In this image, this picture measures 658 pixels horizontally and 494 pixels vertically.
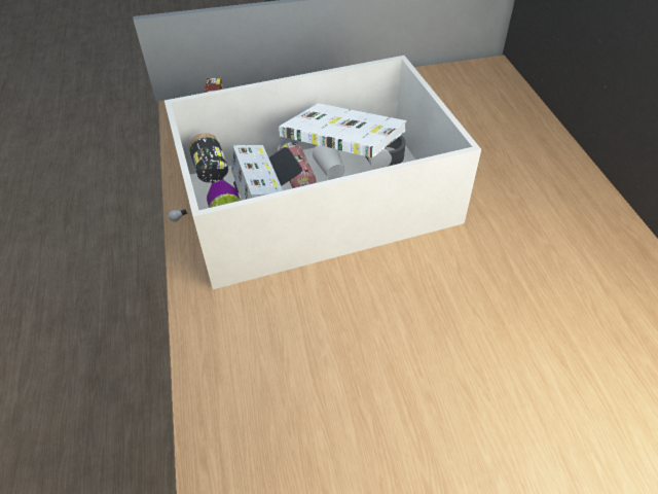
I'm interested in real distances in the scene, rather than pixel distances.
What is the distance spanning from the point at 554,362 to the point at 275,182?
26.89 inches

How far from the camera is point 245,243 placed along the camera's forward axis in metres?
1.156

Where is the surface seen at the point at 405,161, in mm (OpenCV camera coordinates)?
(202, -226, 1497)

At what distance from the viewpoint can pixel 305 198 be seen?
1120 millimetres

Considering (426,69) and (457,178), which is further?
(426,69)

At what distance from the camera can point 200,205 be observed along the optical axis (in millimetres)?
1395

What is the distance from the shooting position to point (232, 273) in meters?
1.208

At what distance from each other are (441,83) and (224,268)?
0.960 m

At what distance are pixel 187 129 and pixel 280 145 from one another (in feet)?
0.768

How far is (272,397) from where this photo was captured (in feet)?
3.456

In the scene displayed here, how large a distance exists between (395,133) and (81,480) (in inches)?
49.92

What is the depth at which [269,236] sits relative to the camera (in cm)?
116.4

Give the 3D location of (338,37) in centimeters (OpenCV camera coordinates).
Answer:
(2.9, -63.2, 172.1)

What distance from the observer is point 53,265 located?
2.120 m

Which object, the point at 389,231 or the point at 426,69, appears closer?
the point at 389,231

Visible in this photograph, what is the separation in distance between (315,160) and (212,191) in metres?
0.290

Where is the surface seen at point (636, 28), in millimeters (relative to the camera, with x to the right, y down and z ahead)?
(682, -484, 1252)

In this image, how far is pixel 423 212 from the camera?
4.158 ft

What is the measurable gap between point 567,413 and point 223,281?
719mm

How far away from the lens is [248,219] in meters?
1.112
